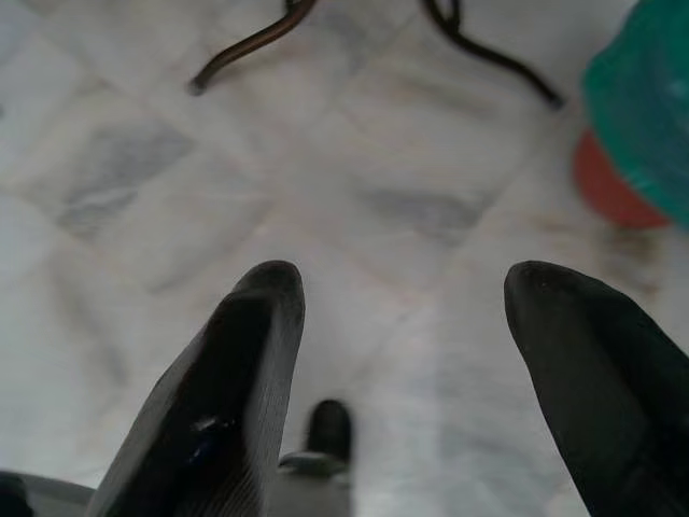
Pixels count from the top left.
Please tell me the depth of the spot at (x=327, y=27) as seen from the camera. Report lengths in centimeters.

Somewhere near 80.4 centimeters.

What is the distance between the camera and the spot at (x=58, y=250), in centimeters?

I'd estimate 73.7 centimeters.

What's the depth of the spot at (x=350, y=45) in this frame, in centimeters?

Maybe 79.6 centimeters.

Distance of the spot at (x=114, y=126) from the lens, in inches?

It's about 30.6 inches away.

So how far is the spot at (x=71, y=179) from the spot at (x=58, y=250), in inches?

Estimated: 5.1 inches.

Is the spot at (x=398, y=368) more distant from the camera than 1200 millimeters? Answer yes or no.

no

